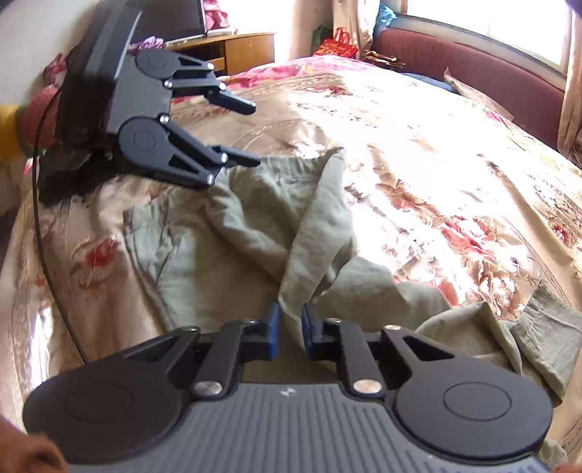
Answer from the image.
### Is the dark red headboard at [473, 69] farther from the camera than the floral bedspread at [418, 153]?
Yes

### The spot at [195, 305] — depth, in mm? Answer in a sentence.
From where the picture was taken, the spot at [195, 305] is about 232 mm away.

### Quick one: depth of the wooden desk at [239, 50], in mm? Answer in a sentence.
The distance between the lens and the wooden desk at [239, 50] is 1184 mm.

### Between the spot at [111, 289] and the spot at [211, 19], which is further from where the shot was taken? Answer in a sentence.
Of the spot at [211, 19] and the spot at [111, 289], the one farther from the camera is the spot at [211, 19].

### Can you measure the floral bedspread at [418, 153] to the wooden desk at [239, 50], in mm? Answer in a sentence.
The straight-line distance between the floral bedspread at [418, 153] and the wooden desk at [239, 50] is 1248 mm.

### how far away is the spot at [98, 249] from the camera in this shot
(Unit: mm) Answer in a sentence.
The distance from the camera to the spot at [98, 249] is 265 mm.

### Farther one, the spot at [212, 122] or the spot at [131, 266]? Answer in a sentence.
Of the spot at [212, 122] and the spot at [131, 266], the one farther from the camera is the spot at [212, 122].

